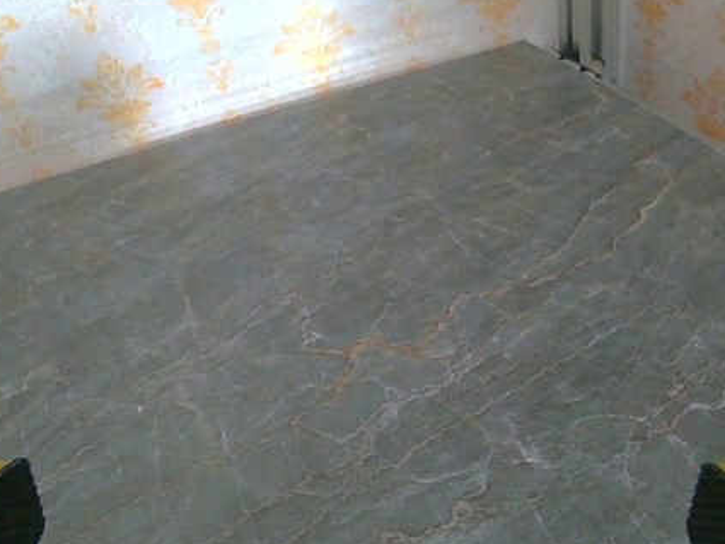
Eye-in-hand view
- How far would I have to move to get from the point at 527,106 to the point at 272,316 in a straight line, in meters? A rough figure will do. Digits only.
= 0.22
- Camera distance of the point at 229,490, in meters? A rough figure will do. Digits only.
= 0.23
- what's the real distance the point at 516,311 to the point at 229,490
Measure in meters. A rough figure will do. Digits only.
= 0.13
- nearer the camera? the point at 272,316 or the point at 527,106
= point at 272,316
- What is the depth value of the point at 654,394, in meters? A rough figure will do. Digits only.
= 0.23
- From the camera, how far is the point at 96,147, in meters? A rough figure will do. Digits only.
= 0.47
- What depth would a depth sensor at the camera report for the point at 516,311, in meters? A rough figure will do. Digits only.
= 0.27
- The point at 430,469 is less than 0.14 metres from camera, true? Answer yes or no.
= No.
